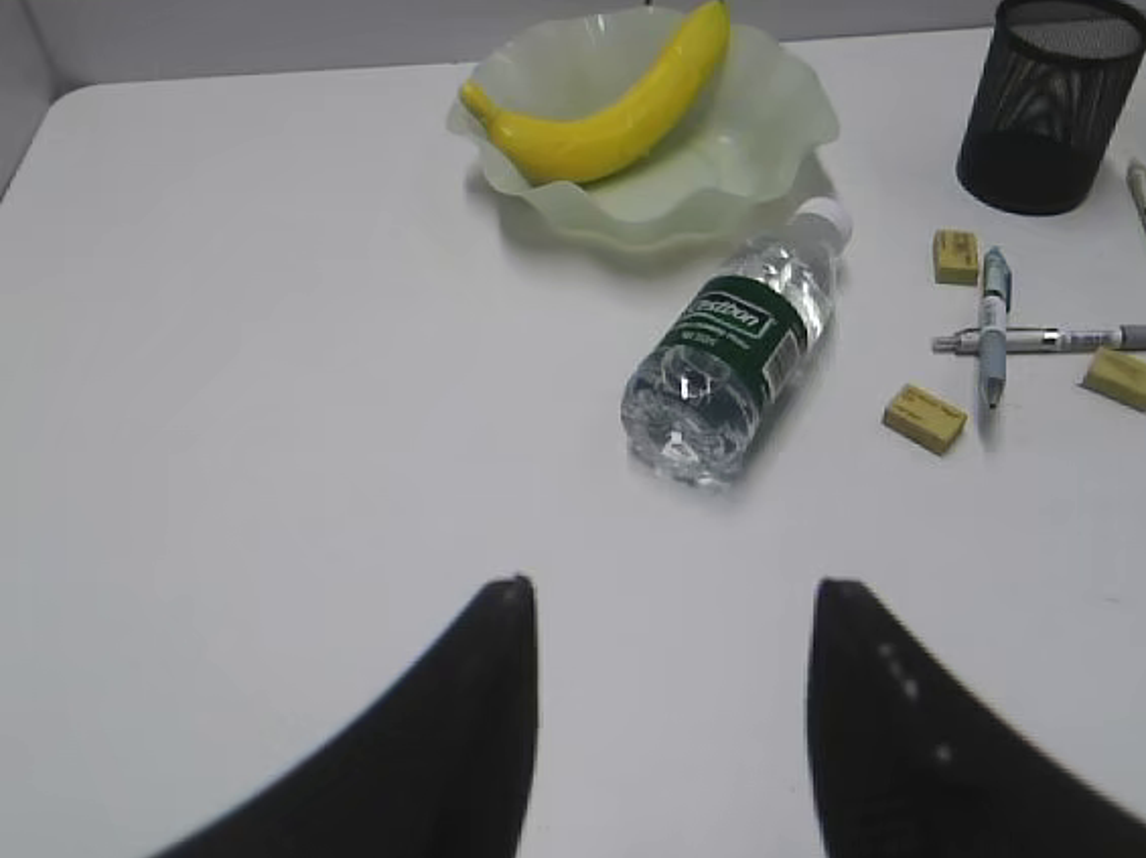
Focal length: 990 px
### The bottle near (696,398) width in meters?
around 0.056 metres

### Say how far the bottle near (696,398) is from the banana near (579,151). Measure in meters.
around 0.220 metres

### Which is the more faraway one, the banana near (579,151) or the blue-capped pen near (994,317)?
the banana

